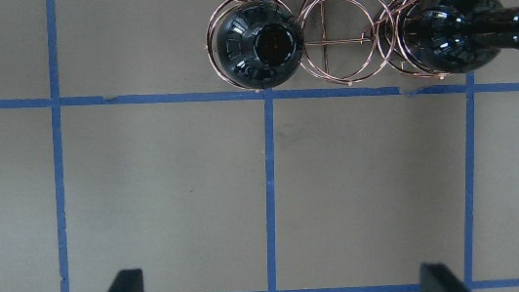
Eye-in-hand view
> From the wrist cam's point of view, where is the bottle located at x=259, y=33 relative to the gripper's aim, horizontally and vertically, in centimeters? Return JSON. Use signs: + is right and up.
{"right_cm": -0.4, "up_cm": 9.3}
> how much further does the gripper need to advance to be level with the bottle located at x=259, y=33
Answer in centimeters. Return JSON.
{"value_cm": 11.3}
